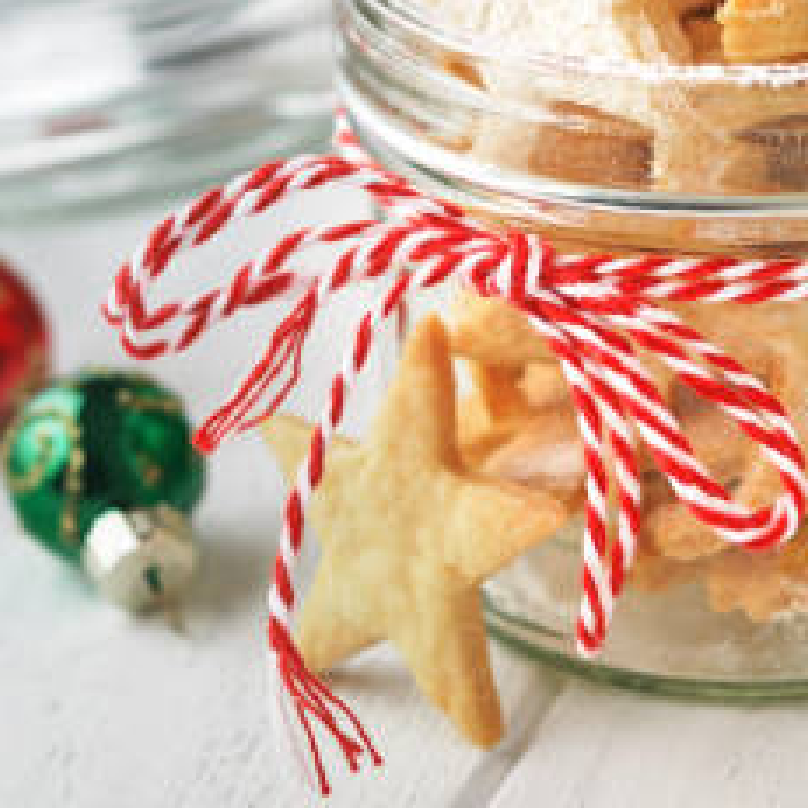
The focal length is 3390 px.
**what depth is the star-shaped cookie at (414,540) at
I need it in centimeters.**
Roughly 38.9 cm.

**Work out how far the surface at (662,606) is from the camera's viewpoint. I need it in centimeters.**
I'd say 40.4 cm.

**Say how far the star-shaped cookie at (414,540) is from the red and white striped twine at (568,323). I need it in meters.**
They're about 0.033 m apart.

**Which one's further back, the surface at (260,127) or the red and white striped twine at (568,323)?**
It's the surface at (260,127).

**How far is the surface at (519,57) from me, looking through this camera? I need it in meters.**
About 0.376 m from the camera.

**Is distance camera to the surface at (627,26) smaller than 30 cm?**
no

